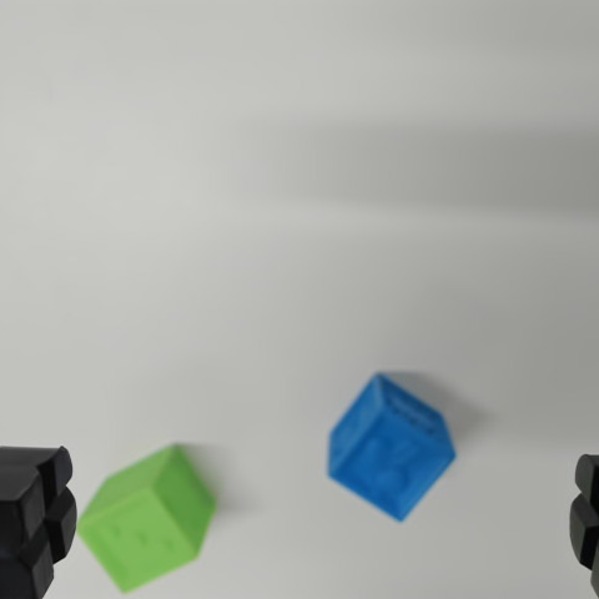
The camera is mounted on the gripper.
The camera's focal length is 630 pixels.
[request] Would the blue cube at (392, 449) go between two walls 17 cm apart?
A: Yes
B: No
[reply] A
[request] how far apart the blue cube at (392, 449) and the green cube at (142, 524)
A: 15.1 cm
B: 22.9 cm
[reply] A
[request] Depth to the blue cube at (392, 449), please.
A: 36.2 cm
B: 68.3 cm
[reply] A
